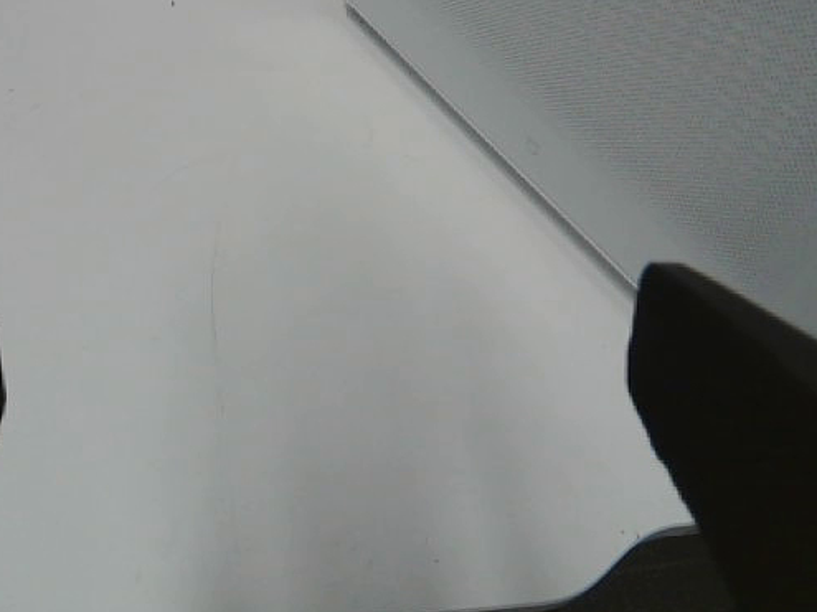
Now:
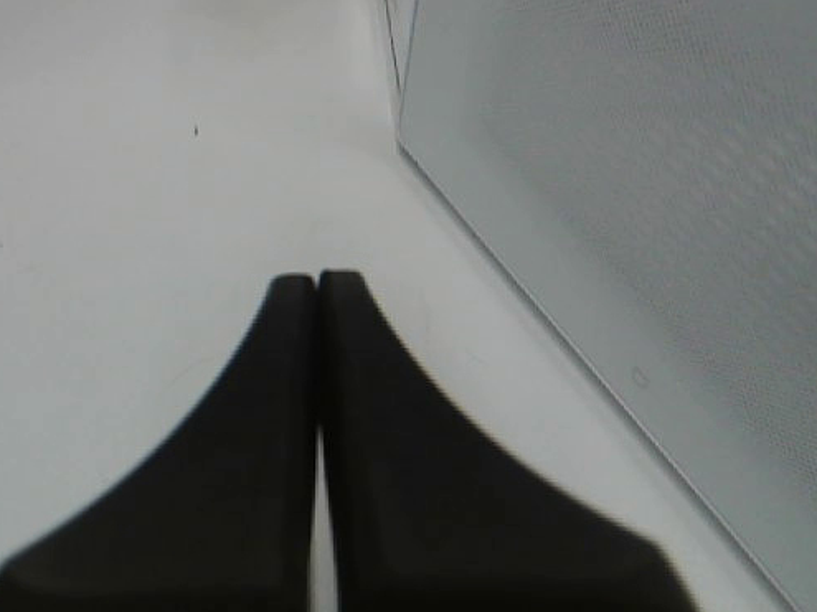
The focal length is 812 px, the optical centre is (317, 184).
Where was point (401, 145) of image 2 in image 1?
[348, 6]
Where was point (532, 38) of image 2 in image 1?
out of view
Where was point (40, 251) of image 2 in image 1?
[46, 95]
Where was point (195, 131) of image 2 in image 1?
[173, 5]
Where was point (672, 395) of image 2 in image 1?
[556, 160]
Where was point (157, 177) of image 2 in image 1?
[142, 39]
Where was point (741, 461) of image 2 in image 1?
[604, 195]
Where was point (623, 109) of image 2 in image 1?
out of view
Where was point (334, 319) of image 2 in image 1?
on the gripper
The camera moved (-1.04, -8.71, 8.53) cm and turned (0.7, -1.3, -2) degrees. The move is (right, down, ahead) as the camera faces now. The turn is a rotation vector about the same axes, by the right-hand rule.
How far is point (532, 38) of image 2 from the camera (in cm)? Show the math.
Match in image 1: out of view, so can't triangulate
Depth ≈ 32.7 cm
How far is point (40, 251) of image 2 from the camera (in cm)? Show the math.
Match in image 1: (46, 95)
Lens distortion: small
With the camera's turn undone = (46, 95) rotated by (-0.7, 1.3, 2) degrees = (70, 97)
Parallax in y = 97 − 251 = -154 px
Pixels from centre = 97 − 184 = -87 px
Depth = (focal length × move down − pixels from centre × move ahead) / parallax = (812 × (-8.71) − (-87) × 8.53) / (-154) = (-7072.52 − (-742.11)) / (-154) = -6330.41 / (-154) = 41.1 cm
